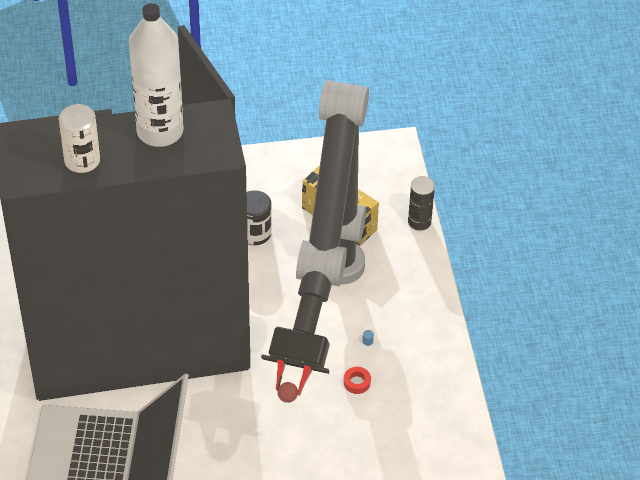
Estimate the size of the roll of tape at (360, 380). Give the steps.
True span ≈ 5.5 cm
Edges: (344, 380), (370, 380)
Span in the image = 370 - 344 = 26 px
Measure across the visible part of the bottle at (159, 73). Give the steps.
True span ≈ 8.4 cm
Edges: (132, 76), (179, 72)
Span in the image = √((179 - 132)² + (76 - 72)²) = 47 px
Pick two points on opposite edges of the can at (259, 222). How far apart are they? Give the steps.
True span ≈ 12.2 cm
Edges: (259, 191), (259, 244)
Span in the image = 244 - 191 = 53 px
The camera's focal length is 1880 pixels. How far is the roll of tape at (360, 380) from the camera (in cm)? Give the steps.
Depth = focal length · true span / span in the image = 1880 · 5.5 / 26 = 397.7 cm
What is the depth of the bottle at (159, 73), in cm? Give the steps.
Depth = focal length · true span / span in the image = 1880 · 8.4 / 47 = 336.0 cm
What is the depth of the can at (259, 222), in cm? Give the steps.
Depth = focal length · true span / span in the image = 1880 · 12.2 / 53 = 432.8 cm
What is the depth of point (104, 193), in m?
3.451
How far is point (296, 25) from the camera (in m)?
5.634
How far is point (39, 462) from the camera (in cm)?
380.6
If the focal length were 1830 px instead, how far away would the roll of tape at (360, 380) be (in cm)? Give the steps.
Depth = focal length · true span / span in the image = 1830 · 5.5 / 26 = 387.1 cm
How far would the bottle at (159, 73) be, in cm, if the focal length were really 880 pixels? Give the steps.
Depth = focal length · true span / span in the image = 880 · 8.4 / 47 = 157.3 cm
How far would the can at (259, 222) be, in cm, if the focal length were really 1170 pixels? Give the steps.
Depth = focal length · true span / span in the image = 1170 · 12.2 / 53 = 269.3 cm
